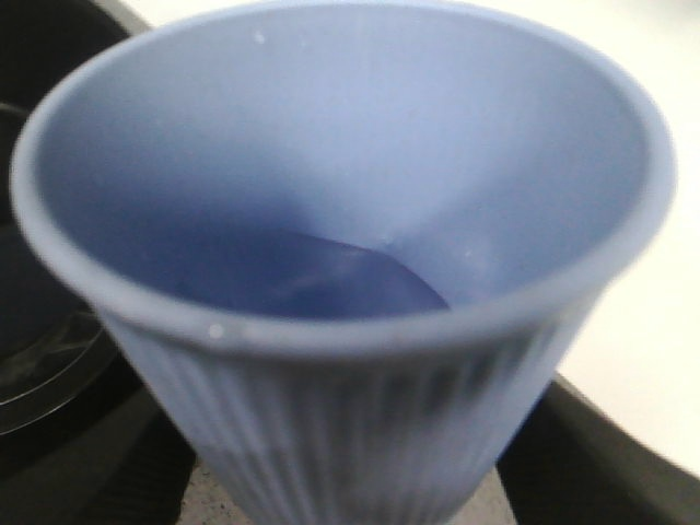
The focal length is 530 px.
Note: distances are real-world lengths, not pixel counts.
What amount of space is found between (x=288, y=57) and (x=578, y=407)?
0.089 meters

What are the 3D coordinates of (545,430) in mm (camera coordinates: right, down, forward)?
(34, 32, 96)

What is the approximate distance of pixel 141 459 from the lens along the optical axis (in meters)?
0.088

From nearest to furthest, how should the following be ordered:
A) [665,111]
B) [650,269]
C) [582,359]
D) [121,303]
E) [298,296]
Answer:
[121,303], [298,296], [665,111], [650,269], [582,359]

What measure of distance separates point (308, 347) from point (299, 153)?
85 millimetres

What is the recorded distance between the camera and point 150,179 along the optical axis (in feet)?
0.337

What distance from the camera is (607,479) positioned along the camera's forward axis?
0.078 m

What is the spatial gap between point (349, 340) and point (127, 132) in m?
0.067

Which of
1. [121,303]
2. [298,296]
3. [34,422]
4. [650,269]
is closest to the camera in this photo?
[121,303]

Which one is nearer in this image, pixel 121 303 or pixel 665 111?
pixel 121 303

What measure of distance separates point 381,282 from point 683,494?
8.7cm

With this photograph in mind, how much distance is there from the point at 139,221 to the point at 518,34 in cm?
7.9

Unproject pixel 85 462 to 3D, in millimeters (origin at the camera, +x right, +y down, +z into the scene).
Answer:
(-39, 31, 78)

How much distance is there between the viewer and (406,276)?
0.146 metres

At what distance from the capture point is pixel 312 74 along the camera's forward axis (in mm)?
118

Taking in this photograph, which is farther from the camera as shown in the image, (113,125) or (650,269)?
(650,269)

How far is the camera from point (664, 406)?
1.363 ft

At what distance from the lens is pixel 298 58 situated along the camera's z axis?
115 millimetres

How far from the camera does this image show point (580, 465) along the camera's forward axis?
85 mm

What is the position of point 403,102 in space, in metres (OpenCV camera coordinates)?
(0.011, -0.034, 0.122)

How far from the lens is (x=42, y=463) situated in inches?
3.01

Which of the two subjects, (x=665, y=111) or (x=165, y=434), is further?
(x=665, y=111)

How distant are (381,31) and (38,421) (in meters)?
0.252
